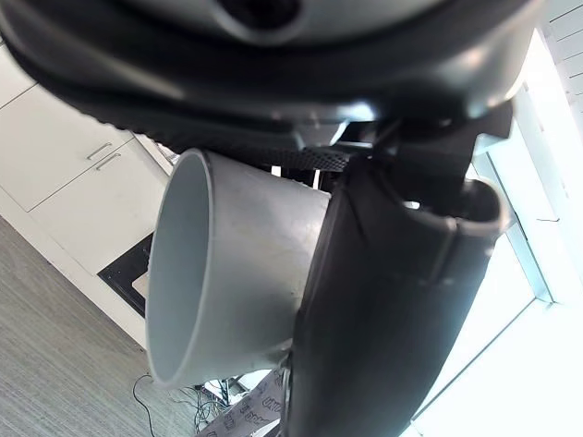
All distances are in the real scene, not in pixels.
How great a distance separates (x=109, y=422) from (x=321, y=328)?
1.422 m

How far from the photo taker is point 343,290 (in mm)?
61

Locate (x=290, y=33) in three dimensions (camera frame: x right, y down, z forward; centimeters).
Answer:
(0.0, -2.7, 4.2)

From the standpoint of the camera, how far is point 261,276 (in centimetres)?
8.0

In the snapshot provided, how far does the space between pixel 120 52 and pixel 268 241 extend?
53 mm

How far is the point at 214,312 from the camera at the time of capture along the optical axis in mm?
76

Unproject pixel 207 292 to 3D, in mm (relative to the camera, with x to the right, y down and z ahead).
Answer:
(-22, 19, 74)

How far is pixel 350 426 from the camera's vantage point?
0.066m

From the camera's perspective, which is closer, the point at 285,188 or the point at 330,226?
the point at 330,226

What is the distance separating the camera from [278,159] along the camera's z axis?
0.099 meters

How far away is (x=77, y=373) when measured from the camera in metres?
1.122

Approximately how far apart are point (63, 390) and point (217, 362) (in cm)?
136.3

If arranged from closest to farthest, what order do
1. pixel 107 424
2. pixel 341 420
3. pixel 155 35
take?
pixel 155 35
pixel 341 420
pixel 107 424

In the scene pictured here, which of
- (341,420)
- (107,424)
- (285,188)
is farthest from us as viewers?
(107,424)

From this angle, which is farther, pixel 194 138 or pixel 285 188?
pixel 285 188

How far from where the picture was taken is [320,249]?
0.221ft

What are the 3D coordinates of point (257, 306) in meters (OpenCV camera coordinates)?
(-0.010, 0.025, 0.080)

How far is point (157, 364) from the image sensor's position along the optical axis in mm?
113

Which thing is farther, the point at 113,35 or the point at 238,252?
the point at 238,252

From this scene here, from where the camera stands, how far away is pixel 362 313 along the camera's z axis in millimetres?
59

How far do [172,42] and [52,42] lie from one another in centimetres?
2.2

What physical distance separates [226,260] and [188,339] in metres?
0.069

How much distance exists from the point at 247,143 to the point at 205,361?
0.062 metres
